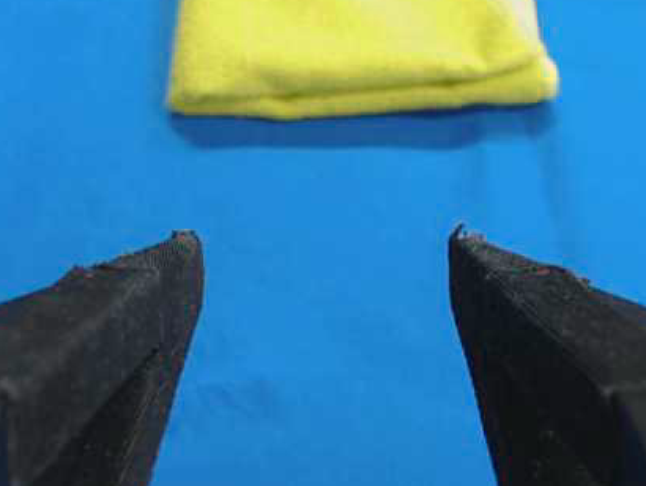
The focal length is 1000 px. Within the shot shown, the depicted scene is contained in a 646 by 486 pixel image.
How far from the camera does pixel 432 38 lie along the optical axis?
0.394 meters

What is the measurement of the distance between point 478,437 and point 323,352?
2.25 inches

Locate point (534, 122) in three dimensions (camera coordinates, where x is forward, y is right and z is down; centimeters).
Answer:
(40.0, 8.5, -4.8)

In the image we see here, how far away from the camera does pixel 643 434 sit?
3.51 inches

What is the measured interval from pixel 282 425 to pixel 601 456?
8.94 inches

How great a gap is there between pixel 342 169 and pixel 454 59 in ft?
0.200

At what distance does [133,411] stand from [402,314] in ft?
0.700

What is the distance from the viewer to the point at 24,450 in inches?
3.64

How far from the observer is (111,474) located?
130 mm

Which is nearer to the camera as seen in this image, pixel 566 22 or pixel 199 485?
pixel 199 485

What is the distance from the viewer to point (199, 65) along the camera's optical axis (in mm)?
393

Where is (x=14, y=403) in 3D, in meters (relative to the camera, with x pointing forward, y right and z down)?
(0.092, -0.028, 0.015)

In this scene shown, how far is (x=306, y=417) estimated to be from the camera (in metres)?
0.319

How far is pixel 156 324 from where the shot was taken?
137 mm

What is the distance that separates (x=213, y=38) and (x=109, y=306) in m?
0.294

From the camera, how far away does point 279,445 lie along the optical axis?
0.313 m

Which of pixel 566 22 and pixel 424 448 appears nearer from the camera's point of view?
pixel 424 448

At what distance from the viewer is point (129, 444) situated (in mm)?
133

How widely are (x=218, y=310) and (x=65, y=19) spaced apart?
17.0 centimetres

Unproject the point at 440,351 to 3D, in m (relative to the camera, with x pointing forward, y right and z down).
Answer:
(0.335, 0.039, 0.036)
